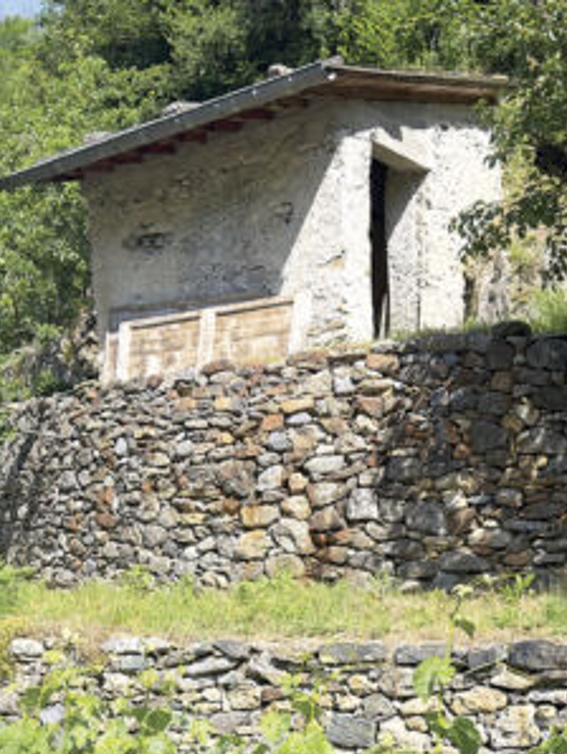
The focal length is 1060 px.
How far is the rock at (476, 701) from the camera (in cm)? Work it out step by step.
Edges: (451, 700), (508, 700)
Actual span ≈ 35.2 cm
Apparent span = 508 − 451 = 57 px
Distance = focal length × actual span / apparent span = 1060 × 35.2 / 57 = 654.6 cm
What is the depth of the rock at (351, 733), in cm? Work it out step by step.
Edges: (325, 728), (376, 734)
Actual span ≈ 33.7 cm
Apparent span = √((376 − 325)² + (734 − 728)²) = 51 px
Distance = focal length × actual span / apparent span = 1060 × 33.7 / 51 = 700.4 cm
